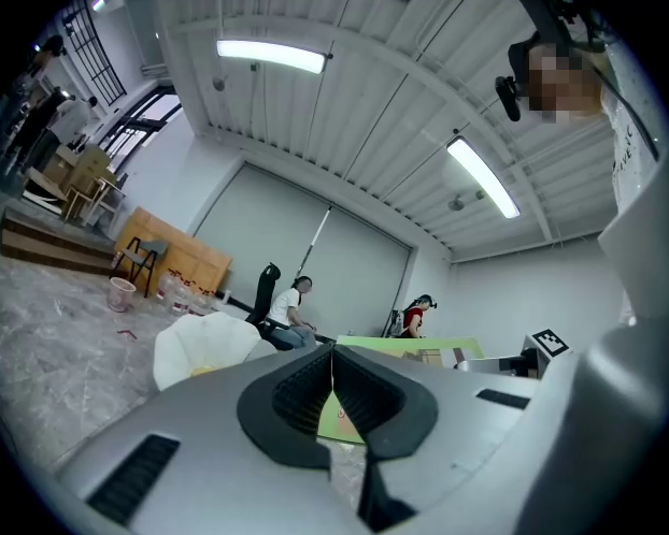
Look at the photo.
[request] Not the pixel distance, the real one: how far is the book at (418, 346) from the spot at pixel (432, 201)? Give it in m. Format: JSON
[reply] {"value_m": 2.48}
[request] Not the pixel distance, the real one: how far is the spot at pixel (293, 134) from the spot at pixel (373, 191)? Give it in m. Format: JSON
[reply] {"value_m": 1.46}
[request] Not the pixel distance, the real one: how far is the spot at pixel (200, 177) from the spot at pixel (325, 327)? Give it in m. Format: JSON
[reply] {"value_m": 2.93}
